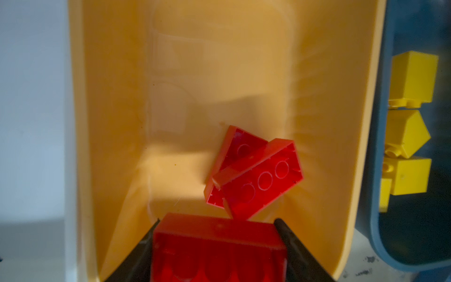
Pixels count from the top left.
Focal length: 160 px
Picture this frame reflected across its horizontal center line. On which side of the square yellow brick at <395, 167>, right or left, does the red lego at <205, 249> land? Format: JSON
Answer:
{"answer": "left"}
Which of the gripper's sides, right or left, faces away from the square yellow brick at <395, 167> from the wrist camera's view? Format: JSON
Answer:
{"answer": "left"}
